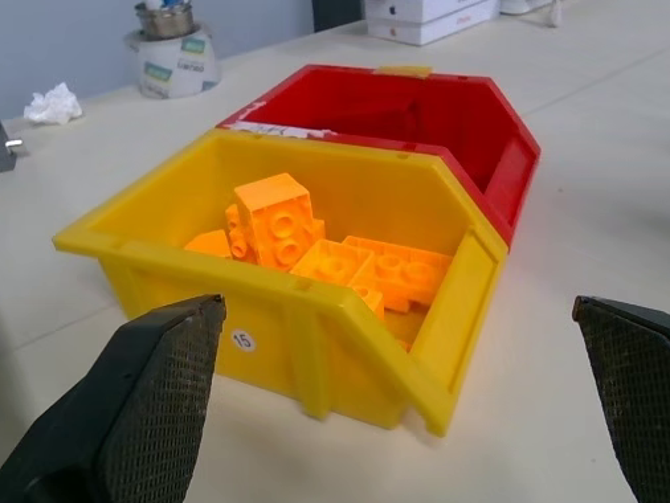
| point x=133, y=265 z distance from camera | 21.0 centimeters. |
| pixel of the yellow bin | x=325, y=348 |
